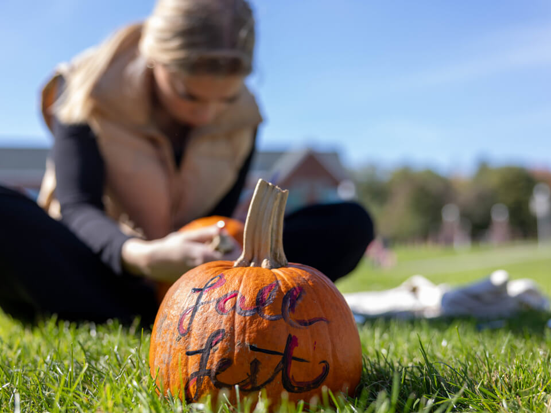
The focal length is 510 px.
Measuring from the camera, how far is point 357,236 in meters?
2.74

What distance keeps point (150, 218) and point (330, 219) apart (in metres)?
1.03

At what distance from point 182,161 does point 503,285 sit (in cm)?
225

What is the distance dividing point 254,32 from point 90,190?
1202 millimetres

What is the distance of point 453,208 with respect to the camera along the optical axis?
57.2 m

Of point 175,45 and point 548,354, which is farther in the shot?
point 175,45

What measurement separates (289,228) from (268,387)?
1.51 metres

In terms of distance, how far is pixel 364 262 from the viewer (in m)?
27.8

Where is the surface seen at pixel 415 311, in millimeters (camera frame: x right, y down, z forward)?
(971, 729, 3585)

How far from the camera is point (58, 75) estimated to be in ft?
10.4

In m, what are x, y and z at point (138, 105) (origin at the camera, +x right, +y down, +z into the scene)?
(-0.77, -0.57, 2.84)

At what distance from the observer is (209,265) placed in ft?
4.65

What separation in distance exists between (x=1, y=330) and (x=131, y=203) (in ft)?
3.03

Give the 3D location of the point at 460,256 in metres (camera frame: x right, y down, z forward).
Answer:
(10.61, 2.89, 29.75)

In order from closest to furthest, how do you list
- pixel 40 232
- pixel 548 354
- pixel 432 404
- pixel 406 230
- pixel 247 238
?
pixel 432 404, pixel 247 238, pixel 548 354, pixel 40 232, pixel 406 230

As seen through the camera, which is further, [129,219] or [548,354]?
[129,219]

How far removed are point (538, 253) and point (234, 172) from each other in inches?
1289

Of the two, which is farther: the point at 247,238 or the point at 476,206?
the point at 476,206

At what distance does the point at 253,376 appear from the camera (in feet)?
3.82

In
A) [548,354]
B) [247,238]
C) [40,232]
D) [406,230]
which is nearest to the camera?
[247,238]

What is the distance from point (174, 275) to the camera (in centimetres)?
202

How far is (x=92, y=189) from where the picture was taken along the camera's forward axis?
2.67 m

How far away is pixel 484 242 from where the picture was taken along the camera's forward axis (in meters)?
58.5
